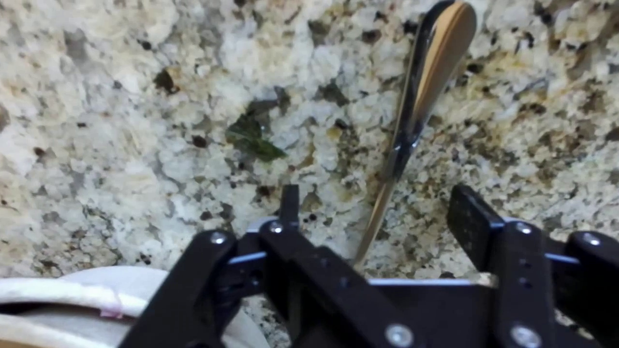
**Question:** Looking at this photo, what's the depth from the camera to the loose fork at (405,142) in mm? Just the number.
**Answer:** 156

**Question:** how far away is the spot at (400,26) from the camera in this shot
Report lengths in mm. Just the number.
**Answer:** 137

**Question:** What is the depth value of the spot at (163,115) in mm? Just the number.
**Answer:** 155

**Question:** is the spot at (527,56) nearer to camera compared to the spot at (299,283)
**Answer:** No.

